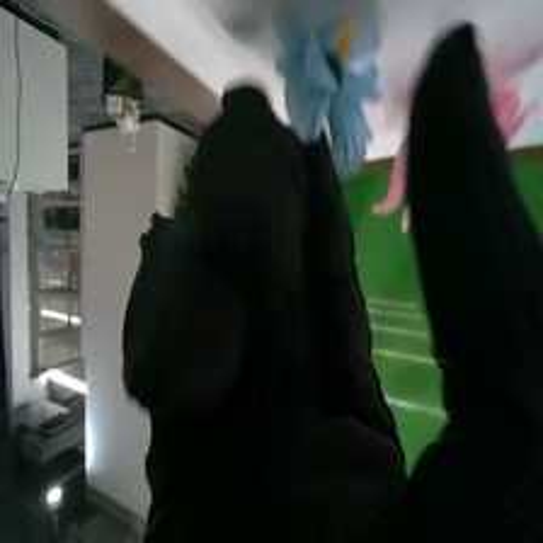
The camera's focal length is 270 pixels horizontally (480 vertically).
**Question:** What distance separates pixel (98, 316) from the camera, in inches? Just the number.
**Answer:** 106.3

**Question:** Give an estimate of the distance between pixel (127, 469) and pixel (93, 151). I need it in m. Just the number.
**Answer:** 1.780

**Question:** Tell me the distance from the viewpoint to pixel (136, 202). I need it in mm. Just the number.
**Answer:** 2539

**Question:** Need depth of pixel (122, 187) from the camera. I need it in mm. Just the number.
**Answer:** 2588

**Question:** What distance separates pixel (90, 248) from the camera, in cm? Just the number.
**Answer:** 271.9

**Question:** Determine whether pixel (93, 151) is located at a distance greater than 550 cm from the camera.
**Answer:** No.

